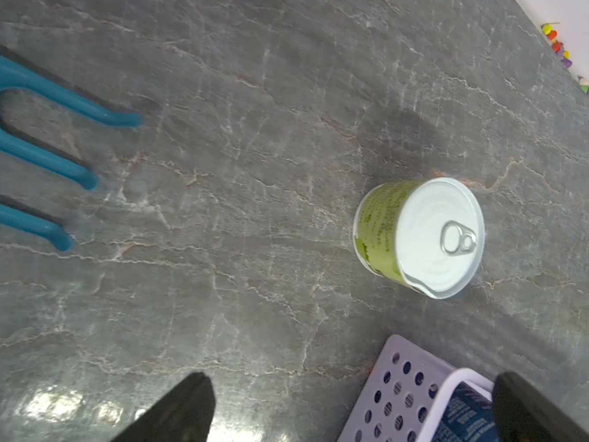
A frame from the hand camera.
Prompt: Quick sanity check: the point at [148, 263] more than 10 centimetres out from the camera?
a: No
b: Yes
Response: b

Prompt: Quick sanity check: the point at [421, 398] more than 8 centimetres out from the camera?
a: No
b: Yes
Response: b

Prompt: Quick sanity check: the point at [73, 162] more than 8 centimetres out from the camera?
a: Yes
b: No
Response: a

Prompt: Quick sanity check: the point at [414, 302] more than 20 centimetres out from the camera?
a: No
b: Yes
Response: b

